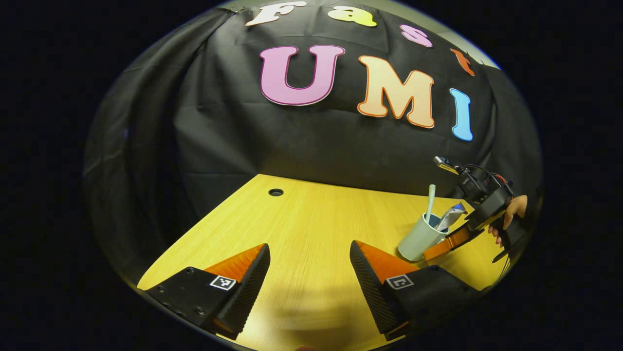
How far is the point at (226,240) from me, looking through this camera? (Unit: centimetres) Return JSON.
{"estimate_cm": 27.5}
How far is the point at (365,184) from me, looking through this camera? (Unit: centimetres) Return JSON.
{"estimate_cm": 61.5}
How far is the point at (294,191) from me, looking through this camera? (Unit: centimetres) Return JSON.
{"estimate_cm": 53.8}
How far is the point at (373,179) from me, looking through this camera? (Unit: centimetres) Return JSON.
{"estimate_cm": 60.1}
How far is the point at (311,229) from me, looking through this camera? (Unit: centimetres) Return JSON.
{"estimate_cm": 36.5}
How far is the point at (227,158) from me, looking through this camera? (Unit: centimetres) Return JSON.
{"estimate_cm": 55.6}
